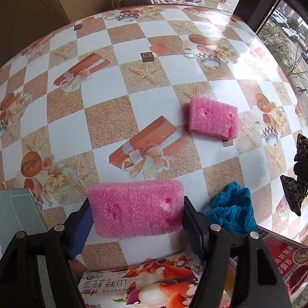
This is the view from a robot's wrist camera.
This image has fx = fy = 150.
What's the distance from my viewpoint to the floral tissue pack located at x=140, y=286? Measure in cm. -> 11.0 cm
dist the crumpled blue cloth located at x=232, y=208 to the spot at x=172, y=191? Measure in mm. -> 85 mm
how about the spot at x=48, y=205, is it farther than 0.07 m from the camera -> yep
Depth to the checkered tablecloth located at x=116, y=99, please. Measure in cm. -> 19.0 cm
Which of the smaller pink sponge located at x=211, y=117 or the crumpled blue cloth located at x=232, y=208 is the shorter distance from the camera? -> the crumpled blue cloth
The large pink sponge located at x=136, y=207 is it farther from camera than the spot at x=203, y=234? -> yep
